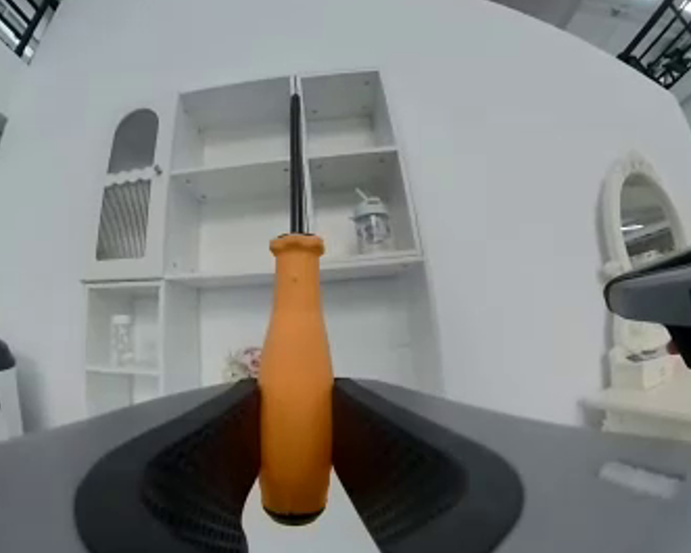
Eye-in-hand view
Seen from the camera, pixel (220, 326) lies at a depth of 975mm.
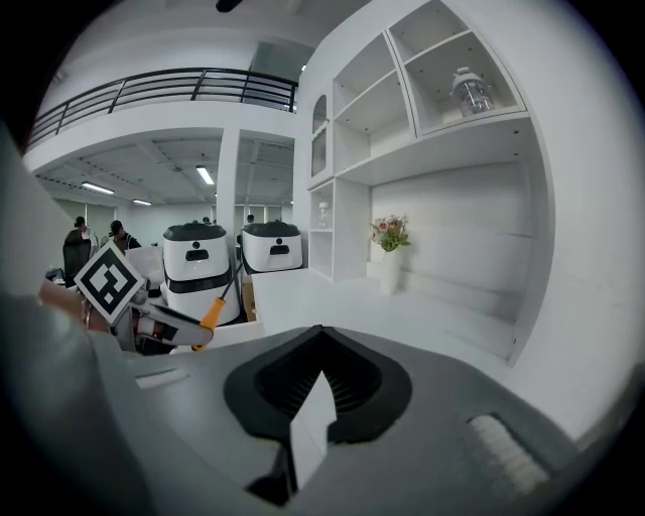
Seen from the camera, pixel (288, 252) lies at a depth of 1272mm.
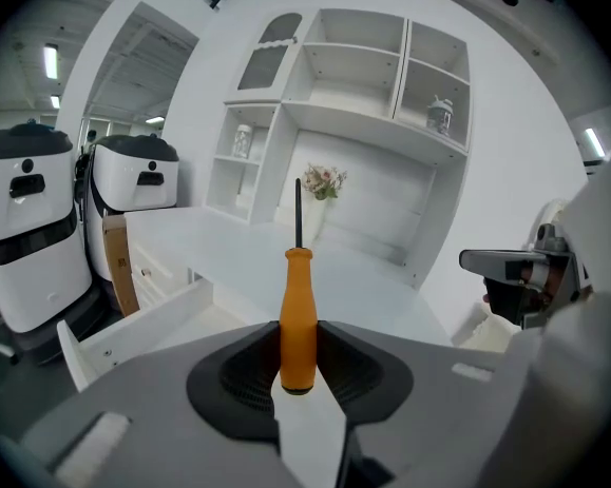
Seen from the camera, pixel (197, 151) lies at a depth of 878mm.
